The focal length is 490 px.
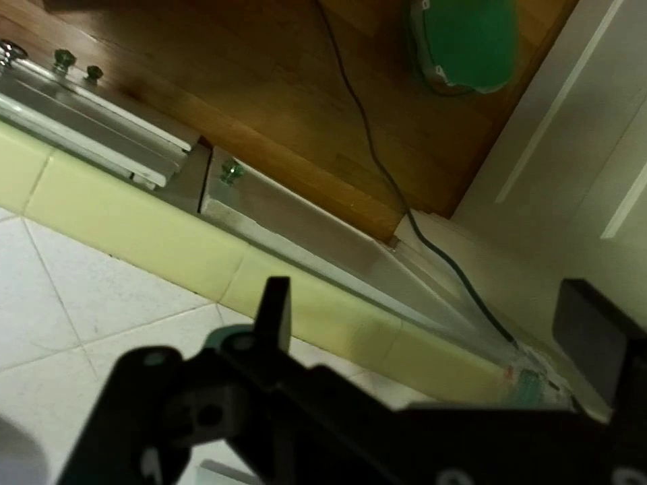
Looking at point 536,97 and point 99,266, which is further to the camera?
point 536,97

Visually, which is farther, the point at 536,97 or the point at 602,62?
the point at 536,97

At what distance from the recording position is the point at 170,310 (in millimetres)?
399

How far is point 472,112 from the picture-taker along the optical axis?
116.0 centimetres

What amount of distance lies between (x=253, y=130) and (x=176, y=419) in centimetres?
102.4

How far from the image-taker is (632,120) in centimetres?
66.4

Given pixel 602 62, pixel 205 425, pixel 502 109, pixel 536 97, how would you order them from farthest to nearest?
1. pixel 502 109
2. pixel 536 97
3. pixel 602 62
4. pixel 205 425

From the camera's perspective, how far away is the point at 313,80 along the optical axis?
1.070m

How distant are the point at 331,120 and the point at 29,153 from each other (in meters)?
0.834

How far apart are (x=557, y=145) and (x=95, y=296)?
2.443 ft

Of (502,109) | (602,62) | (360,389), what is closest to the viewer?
(360,389)

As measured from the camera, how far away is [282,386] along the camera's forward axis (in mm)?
92

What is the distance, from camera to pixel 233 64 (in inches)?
40.61

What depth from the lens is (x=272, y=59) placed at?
1.043m

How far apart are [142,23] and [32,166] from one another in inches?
30.53

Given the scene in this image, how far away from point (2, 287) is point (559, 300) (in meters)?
0.380

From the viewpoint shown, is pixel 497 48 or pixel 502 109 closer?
pixel 497 48

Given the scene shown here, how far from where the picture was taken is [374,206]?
3.837 feet

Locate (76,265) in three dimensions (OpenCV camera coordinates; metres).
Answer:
(-0.187, 0.017, 0.376)

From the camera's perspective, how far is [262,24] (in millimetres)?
1020

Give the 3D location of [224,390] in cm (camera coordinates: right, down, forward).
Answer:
(-2.2, 3.3, 11.1)

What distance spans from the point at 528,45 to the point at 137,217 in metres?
1.028

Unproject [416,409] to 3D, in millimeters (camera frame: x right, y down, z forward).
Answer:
(18, 33, 97)
